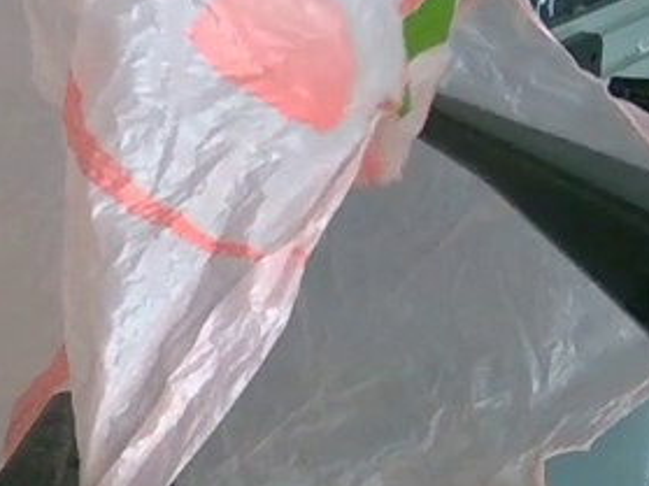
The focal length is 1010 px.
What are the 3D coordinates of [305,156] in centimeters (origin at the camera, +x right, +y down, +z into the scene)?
(-0.2, -1.0, 11.5)

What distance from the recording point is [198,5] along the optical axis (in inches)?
4.23

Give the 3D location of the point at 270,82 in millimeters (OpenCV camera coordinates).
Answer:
(-6, -18, 113)

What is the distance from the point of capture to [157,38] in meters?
0.10

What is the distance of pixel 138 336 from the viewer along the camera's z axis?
10.0cm

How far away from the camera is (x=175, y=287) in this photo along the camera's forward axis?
0.336ft

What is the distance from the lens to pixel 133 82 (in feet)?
0.33

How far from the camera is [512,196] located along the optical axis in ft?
0.69

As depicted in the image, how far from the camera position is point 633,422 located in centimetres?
93.5

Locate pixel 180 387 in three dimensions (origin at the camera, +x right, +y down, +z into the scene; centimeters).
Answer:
(-1.5, 1.5, 10.1)

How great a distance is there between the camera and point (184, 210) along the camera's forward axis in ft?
0.34

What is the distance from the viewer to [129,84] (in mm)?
101
